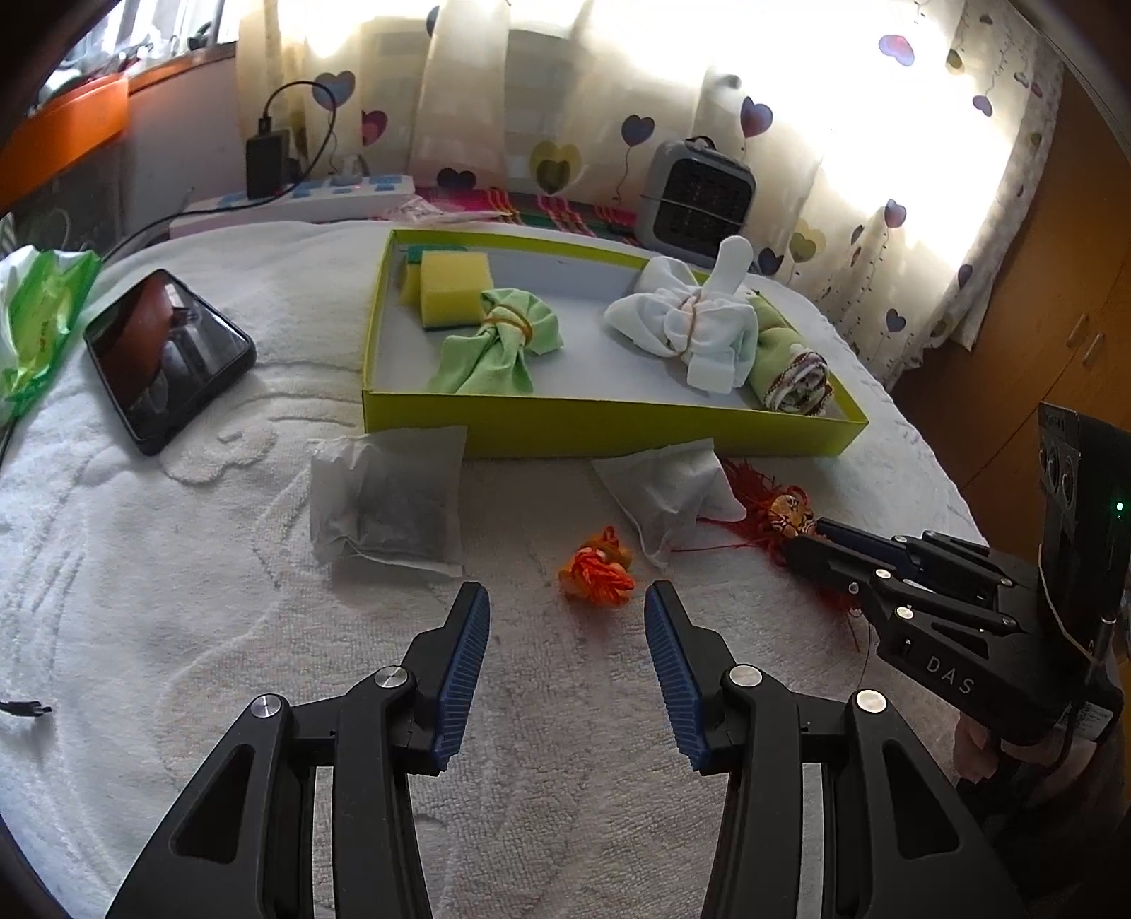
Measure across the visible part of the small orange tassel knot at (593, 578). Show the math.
Actual size ≈ 2.7 cm
Edge pixels: (567, 597), (631, 554)
Size in the image = √((631 − 567)² + (597 − 554)²) = 77 px
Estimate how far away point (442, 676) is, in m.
0.08
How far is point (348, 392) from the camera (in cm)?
17.7
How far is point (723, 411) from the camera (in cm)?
17.6
